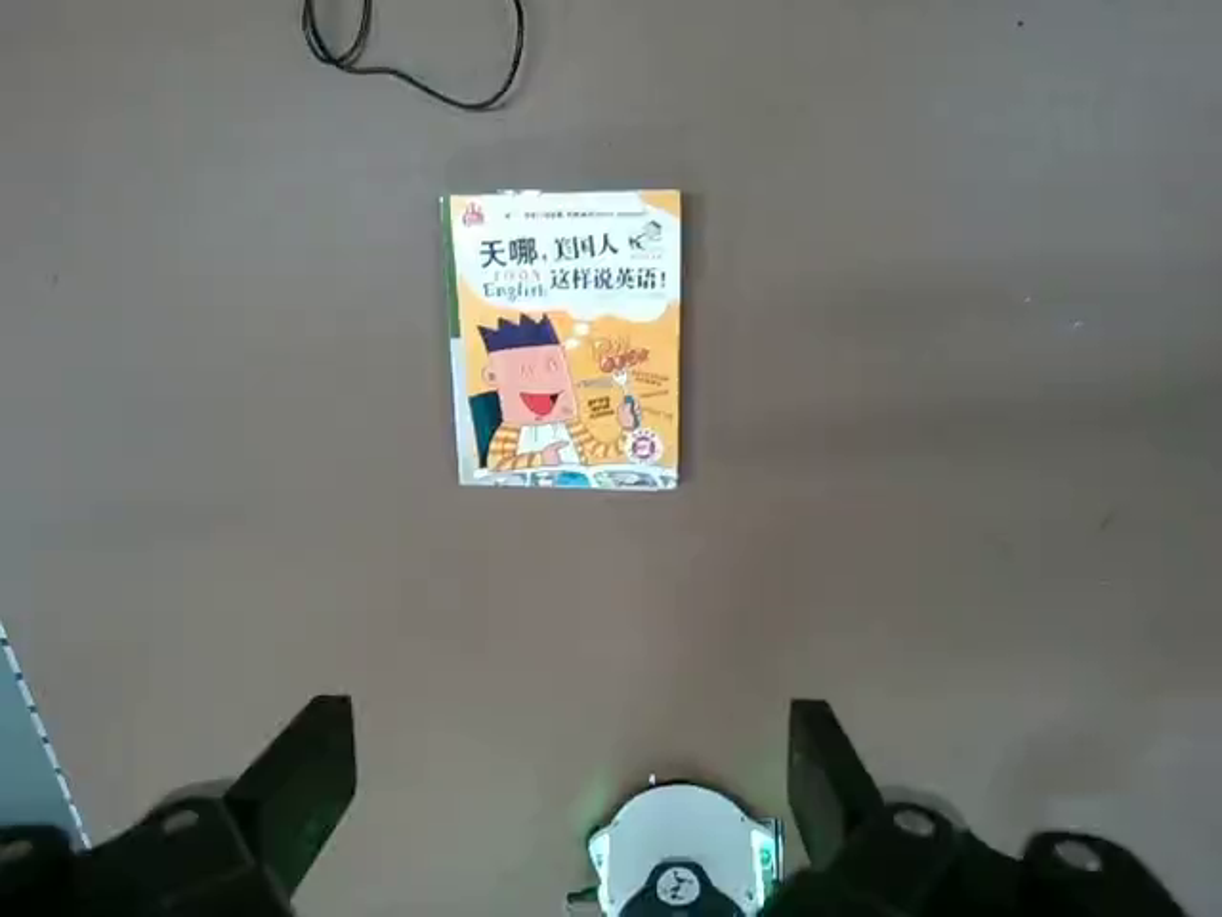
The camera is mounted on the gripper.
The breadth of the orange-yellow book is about 7.2 inches.
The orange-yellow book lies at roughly 23.1 inches from the camera.
